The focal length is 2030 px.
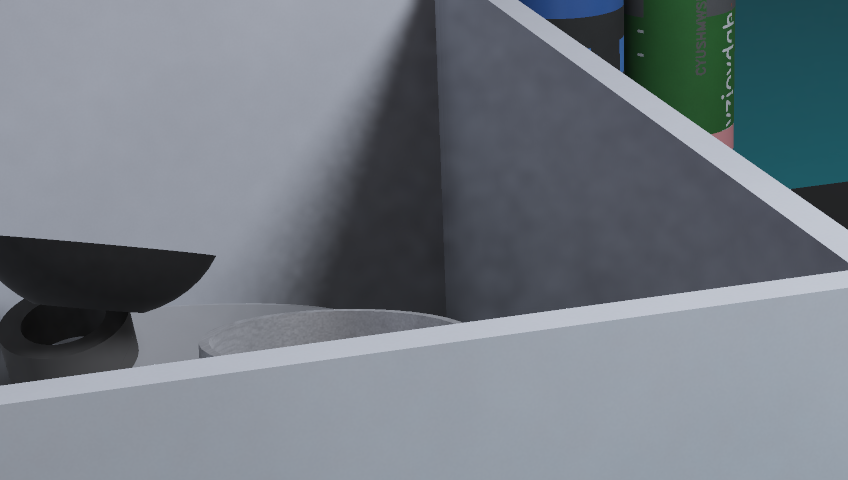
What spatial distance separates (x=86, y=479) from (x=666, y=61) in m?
0.624

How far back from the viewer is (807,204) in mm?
520

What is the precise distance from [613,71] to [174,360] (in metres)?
0.236

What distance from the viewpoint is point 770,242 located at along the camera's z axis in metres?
0.523

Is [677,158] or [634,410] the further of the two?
[677,158]

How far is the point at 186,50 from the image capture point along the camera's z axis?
808 mm

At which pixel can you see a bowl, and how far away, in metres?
(97, 274), 0.699 metres

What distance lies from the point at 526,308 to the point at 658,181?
0.532ft

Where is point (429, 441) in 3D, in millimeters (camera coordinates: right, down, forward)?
(1, 45, 449)

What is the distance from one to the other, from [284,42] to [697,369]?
39.1 cm

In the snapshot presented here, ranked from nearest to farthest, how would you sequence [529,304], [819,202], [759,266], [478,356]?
1. [478,356]
2. [759,266]
3. [529,304]
4. [819,202]

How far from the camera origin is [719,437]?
46.9 cm

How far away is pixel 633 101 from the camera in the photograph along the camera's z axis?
0.616m

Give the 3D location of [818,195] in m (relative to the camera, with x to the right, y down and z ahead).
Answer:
(0.199, -0.022, 1.027)

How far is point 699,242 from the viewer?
57.2cm

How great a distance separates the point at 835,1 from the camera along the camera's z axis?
4.774 ft

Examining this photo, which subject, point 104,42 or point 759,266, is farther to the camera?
point 104,42

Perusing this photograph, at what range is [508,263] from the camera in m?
0.768
